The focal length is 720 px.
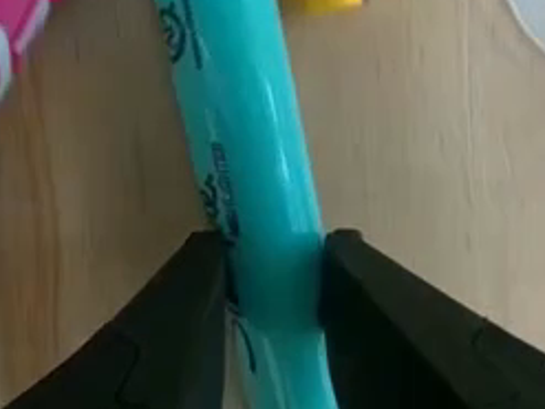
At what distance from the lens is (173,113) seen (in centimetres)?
10.9

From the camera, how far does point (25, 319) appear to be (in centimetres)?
10.7

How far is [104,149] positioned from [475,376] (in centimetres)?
6.4

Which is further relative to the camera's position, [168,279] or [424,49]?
[424,49]

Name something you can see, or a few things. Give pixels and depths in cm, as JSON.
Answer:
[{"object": "teal marker", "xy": [239, 186], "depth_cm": 9.9}]

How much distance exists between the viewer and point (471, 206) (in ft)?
0.41

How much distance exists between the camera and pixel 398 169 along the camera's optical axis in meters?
0.12

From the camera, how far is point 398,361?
0.08 meters

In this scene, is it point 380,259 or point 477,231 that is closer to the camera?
point 380,259

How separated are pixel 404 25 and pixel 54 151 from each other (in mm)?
60

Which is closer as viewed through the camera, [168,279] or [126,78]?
[168,279]

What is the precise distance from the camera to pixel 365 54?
0.12m

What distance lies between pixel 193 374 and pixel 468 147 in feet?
0.24

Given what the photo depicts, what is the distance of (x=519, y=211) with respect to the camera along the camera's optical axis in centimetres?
12.7

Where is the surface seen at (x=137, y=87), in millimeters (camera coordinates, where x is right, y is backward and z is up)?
(-21, -107, 18)

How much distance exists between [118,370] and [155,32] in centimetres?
5.9

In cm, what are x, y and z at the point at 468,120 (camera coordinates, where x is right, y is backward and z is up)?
(3.3, -12.2, 1.4)

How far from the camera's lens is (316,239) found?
103mm
